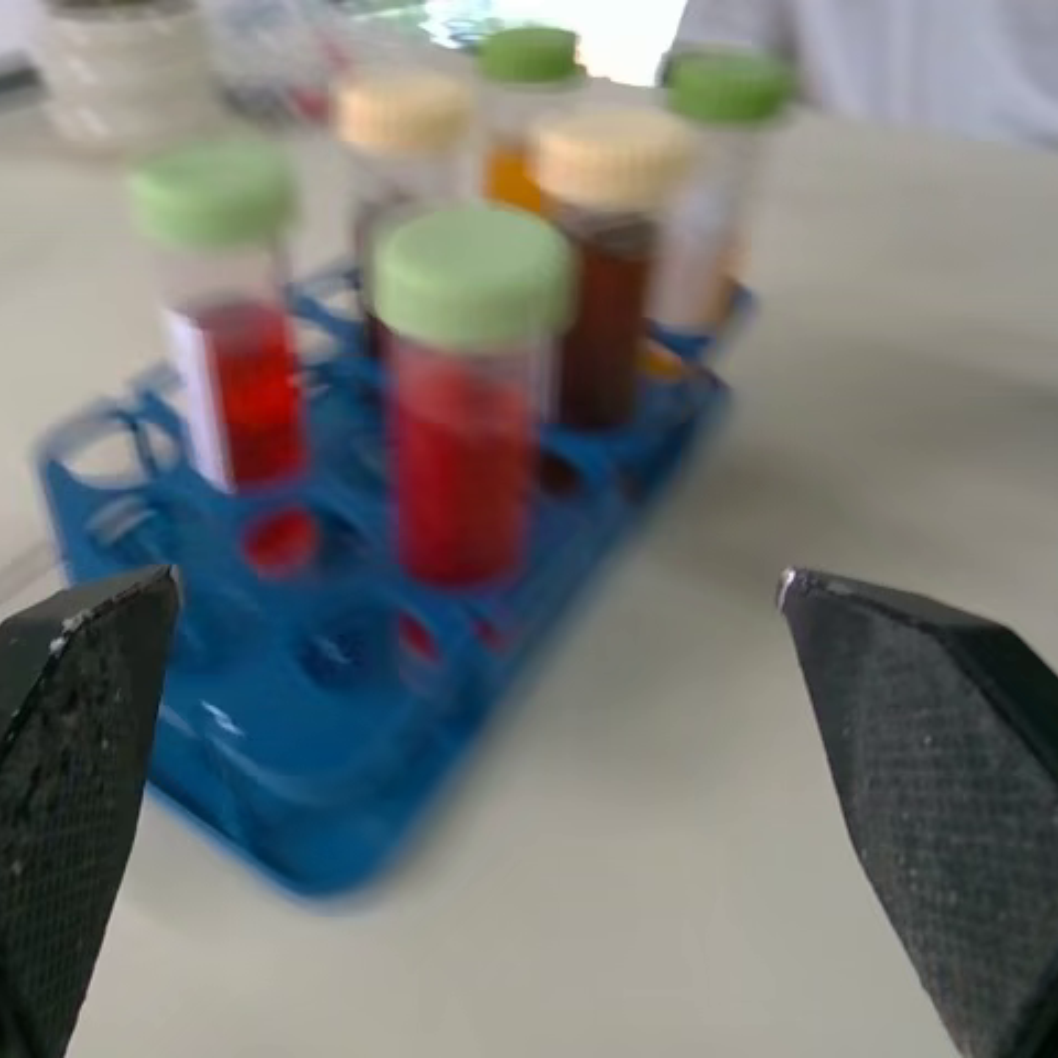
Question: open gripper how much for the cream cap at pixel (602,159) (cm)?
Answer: About 3.6 centimetres, judging by the image.

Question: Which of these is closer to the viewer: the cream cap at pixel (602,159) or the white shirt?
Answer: The cream cap is in front.

